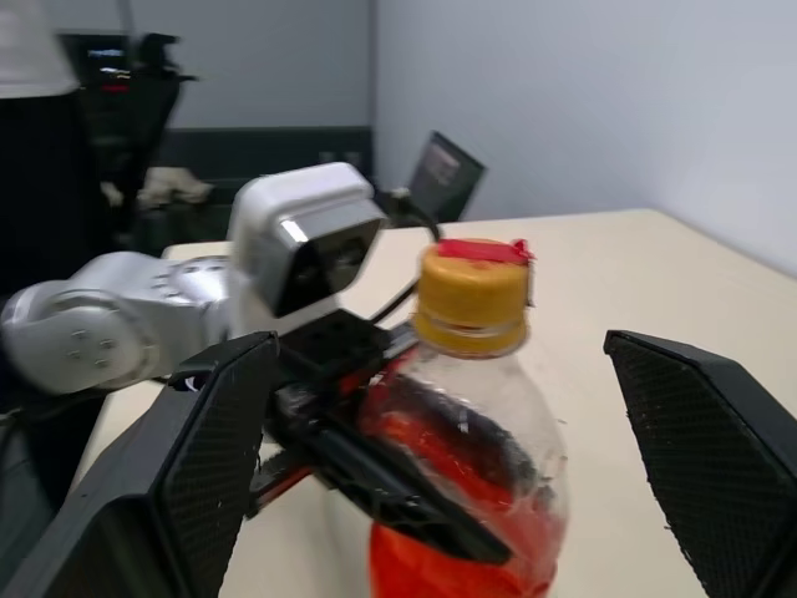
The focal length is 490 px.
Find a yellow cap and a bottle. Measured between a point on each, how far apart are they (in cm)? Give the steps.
Yellow cap: pixel (471, 299), depth ≈ 12.1 cm
Bottle: pixel (461, 408), depth ≈ 13.5 cm
Difference in the image plane ≈ 3.0 cm
Depth difference = 13.5 − 12.1 = 1.4 cm
Distance = √(difference in the image plane² + depth difference²) = √(3.0² + 1.4²) = 3.3 cm
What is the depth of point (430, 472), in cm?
14.0
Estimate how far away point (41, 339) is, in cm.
23.8
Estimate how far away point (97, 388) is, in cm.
26.1
